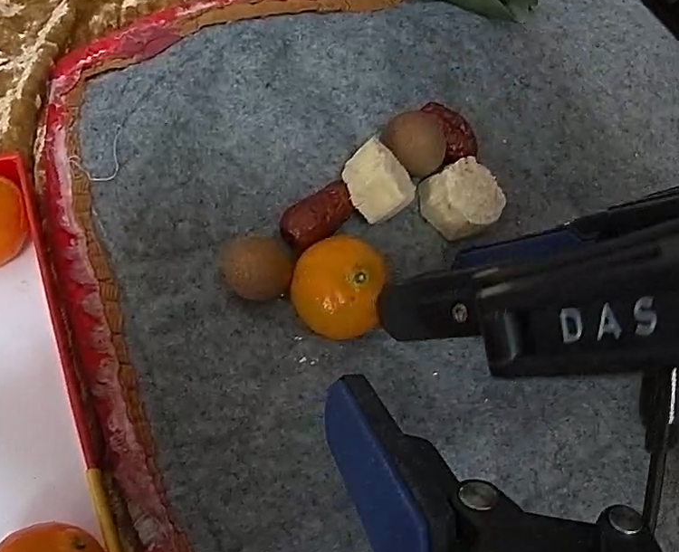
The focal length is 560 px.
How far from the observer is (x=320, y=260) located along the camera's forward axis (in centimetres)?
17.9

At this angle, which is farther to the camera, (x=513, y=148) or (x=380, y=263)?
(x=513, y=148)

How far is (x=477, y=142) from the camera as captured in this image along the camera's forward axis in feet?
0.773

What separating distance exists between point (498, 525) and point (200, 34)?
21.0 cm

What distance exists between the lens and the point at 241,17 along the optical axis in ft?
0.730

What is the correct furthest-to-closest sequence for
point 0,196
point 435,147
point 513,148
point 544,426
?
point 513,148
point 435,147
point 544,426
point 0,196

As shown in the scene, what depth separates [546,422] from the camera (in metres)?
0.182

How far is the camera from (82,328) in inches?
6.26

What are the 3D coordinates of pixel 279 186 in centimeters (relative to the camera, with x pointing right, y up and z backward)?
(-2.2, 3.3, -20.6)

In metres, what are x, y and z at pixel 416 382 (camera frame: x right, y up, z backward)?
(0.027, -0.036, -0.187)

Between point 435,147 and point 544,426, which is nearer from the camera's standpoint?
point 544,426

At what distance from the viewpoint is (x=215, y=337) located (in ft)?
0.582

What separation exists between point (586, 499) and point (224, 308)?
0.479ft

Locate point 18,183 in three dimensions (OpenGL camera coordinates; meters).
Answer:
(-0.112, 0.033, -0.172)

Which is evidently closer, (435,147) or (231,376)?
(231,376)

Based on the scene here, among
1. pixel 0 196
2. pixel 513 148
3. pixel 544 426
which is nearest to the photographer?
pixel 0 196

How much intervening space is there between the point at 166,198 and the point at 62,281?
4.8cm

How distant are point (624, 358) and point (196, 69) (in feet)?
0.605

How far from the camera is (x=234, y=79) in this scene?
0.212 m

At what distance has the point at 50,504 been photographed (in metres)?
0.140

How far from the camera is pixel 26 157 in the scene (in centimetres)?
18.4

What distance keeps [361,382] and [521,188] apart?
5.95 inches
